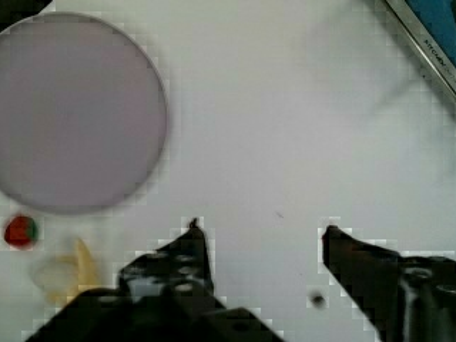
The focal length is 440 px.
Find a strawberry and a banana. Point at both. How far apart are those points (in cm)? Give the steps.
Strawberry: at (22, 232), depth ~ 52.3 cm
Banana: at (87, 270), depth ~ 51.1 cm
Offset in the image plane ~ 9.0 cm
Depth offset = 52.3 - 51.1 = 1.2 cm
Straight-line distance = sqrt(offset in the image plane**2 + depth offset**2) = sqrt(9.0**2 + 1.2**2) = 9.1 cm
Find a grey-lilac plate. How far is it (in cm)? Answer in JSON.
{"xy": [66, 114], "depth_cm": 51.0}
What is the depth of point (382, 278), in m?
0.137
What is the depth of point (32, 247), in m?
0.523
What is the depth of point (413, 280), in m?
0.120
